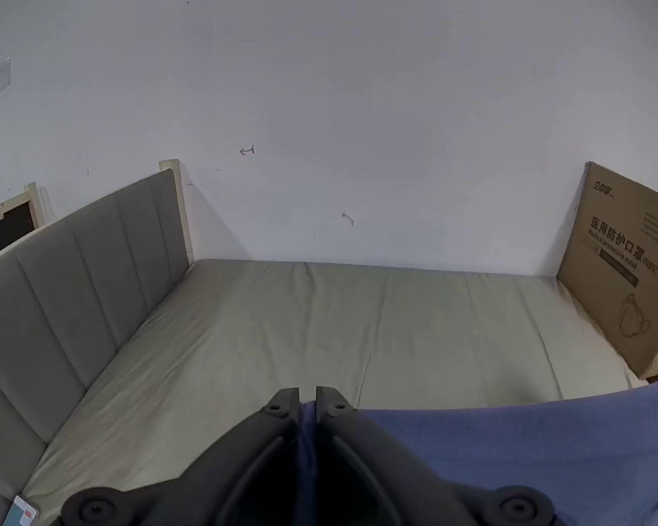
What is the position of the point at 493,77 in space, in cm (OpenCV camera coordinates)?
(52.8, -58.5, 73.1)

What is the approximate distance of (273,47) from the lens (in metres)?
0.730

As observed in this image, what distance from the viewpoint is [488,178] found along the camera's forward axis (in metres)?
0.889

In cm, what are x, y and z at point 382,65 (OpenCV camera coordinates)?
(16.8, -58.3, 74.9)

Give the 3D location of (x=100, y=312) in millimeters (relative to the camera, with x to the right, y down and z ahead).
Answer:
(-522, 113, 539)

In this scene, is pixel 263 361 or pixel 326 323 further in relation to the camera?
pixel 326 323

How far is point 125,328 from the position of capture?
0.631m

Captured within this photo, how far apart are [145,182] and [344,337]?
0.700m

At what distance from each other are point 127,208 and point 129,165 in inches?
16.19

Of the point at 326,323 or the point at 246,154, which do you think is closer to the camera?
the point at 326,323

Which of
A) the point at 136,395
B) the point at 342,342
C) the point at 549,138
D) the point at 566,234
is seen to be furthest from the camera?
the point at 566,234

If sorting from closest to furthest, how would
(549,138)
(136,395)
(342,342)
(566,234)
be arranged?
(136,395) → (342,342) → (549,138) → (566,234)

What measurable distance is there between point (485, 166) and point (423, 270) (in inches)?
16.56

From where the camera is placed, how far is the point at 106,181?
3.035 ft

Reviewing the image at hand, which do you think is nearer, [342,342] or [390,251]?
[342,342]

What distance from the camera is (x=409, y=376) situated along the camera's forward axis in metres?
0.596

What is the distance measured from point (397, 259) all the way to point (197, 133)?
0.815 m

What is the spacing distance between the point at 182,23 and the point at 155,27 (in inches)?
4.26

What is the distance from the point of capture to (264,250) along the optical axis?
1.043 meters

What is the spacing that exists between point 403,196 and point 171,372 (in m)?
0.835

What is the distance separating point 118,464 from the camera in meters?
0.347

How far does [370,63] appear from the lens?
0.747 m

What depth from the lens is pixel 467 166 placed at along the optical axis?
2.876 ft
